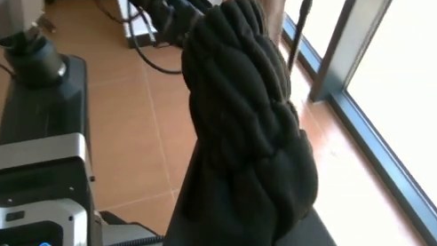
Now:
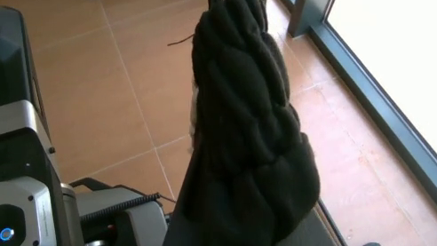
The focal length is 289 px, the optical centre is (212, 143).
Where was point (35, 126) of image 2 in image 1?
[83, 156]
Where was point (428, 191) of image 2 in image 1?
out of view
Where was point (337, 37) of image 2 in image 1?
[356, 106]
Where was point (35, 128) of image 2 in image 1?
[83, 157]
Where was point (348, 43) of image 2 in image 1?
[366, 112]
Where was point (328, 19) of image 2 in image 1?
[347, 89]
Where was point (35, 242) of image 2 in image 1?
out of view
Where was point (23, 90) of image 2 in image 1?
[79, 124]
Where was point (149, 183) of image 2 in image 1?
[163, 224]
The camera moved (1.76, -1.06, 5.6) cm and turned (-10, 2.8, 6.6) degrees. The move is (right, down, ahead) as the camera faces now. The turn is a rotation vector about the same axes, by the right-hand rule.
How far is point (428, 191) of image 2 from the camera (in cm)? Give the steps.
Match in image 1: out of view, so can't triangulate
Estimated depth ≈ 117.7 cm
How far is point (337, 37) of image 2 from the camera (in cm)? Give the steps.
Match in image 1: (356, 106)
Lens distortion: small
With the camera's turn undone = (356, 106) rotated by (10, -2.8, -6.6) degrees = (336, 38)
Shift in x = 336 - 337 = -1 px, too small to triangulate
Estimated depth ≈ 146.5 cm
